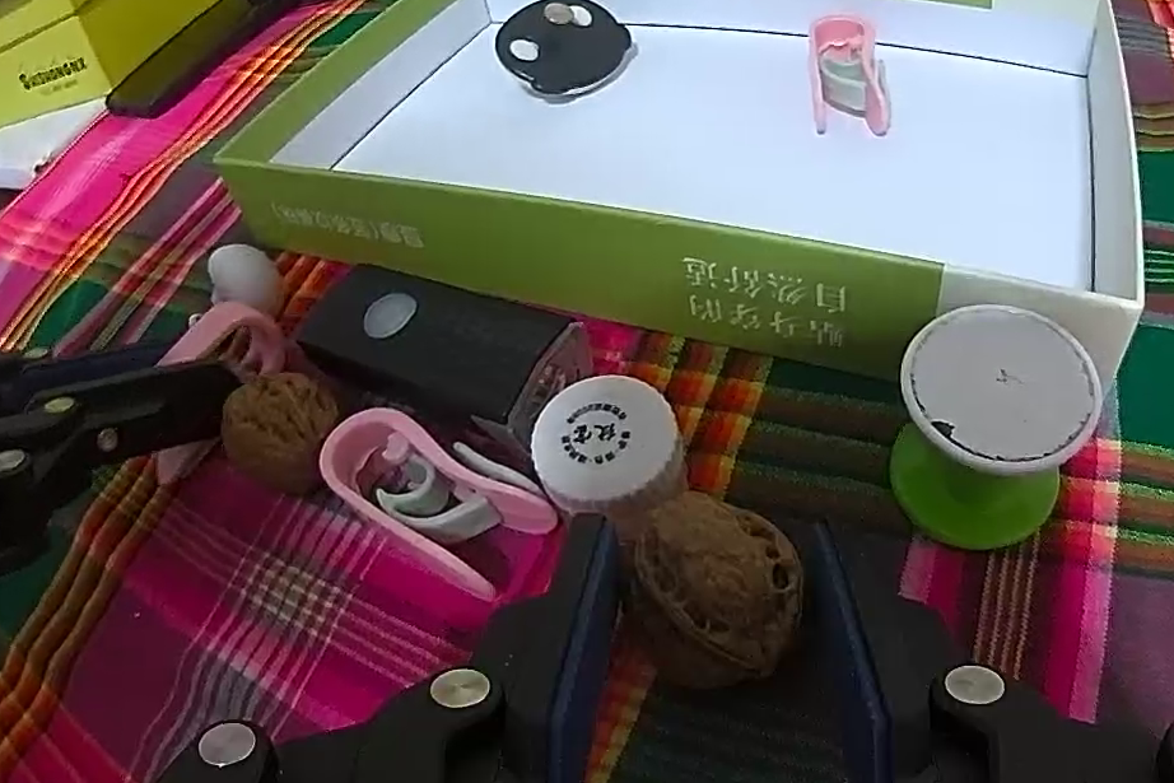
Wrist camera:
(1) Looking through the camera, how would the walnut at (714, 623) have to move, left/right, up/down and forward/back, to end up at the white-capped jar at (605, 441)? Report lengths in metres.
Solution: 0.019 m to the left, 0.022 m up, 0.032 m forward.
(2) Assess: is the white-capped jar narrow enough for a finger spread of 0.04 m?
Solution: Yes.
